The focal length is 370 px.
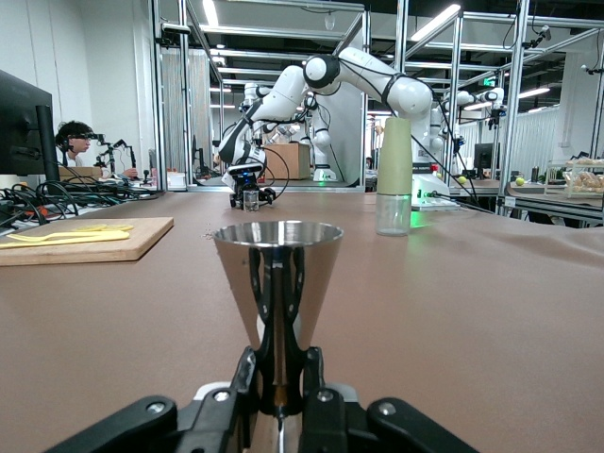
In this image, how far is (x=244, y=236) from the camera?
6.33 inches

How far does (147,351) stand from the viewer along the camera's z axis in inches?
10.79

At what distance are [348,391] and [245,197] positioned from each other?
3.363ft

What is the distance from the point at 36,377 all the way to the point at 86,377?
0.104 ft

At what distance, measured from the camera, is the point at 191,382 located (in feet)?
0.77

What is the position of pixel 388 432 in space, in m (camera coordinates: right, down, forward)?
(0.023, 0.056, 0.100)

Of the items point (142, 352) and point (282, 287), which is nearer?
point (282, 287)

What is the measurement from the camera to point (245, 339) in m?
0.29

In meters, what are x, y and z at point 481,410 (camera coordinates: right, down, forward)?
(0.102, 0.104, 0.210)

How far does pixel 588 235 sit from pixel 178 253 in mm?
803

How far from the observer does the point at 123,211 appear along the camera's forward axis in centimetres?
109.3

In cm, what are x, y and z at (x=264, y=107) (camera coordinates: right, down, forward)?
(-13.0, -39.7, 117.5)

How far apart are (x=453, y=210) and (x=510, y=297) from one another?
0.81 metres

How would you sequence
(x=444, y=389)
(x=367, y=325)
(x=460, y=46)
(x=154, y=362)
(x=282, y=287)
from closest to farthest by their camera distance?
(x=282, y=287) → (x=444, y=389) → (x=154, y=362) → (x=367, y=325) → (x=460, y=46)

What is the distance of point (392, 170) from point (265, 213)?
46.0cm

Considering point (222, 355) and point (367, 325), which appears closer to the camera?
point (222, 355)

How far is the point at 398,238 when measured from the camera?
0.71 meters

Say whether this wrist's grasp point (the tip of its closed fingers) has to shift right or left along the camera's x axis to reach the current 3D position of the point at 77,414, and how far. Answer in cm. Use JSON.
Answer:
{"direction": "left", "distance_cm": 11.7}

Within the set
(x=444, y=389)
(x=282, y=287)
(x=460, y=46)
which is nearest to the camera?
(x=282, y=287)

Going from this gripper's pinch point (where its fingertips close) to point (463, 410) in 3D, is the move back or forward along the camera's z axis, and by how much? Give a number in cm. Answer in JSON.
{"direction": "forward", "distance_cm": 4.5}

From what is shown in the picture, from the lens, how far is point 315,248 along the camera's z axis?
0.12 metres

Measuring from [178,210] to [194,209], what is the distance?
5.1 cm

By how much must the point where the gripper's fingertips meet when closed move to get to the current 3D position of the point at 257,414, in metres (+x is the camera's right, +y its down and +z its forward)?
(-0.009, 0.011, -0.020)

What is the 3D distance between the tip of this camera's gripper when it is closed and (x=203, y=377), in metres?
0.10

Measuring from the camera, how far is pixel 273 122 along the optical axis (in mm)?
1217

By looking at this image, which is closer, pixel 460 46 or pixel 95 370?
pixel 95 370

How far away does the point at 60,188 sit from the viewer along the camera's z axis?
116.6 cm
